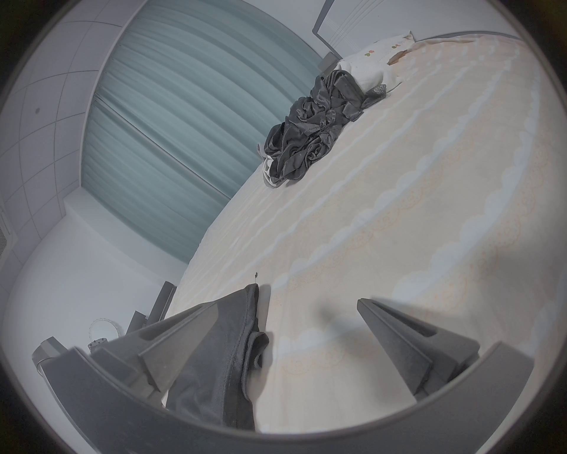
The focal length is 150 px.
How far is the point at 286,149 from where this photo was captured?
0.307m

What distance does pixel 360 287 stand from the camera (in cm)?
10.5

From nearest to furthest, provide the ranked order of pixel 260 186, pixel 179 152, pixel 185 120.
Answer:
pixel 260 186
pixel 185 120
pixel 179 152

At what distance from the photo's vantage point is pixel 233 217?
70.6cm

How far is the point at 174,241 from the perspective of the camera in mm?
2114

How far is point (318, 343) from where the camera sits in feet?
0.332

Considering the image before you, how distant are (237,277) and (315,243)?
18.2 centimetres

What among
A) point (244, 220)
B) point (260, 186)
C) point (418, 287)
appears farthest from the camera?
point (260, 186)

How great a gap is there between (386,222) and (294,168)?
24.3 cm

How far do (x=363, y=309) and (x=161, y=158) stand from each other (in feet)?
6.908

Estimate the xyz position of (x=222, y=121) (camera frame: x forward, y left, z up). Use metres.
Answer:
(1.225, 0.581, 1.019)

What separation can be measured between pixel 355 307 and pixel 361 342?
2.5 cm

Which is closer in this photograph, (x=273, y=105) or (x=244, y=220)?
(x=244, y=220)

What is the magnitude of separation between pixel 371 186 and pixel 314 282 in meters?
0.119

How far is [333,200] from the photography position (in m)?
0.191

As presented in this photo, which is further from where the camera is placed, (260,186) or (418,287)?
(260,186)

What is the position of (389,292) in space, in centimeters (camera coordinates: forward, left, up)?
(8.6, -7.2, -4.4)

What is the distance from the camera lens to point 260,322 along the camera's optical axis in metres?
0.161

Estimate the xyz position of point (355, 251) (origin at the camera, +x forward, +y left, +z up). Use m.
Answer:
(0.126, -0.064, -0.021)

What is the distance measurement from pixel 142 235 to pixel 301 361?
10.099 ft

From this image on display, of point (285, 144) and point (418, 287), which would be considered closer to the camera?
point (418, 287)

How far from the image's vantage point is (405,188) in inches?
4.52

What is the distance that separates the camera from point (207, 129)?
4.125 feet
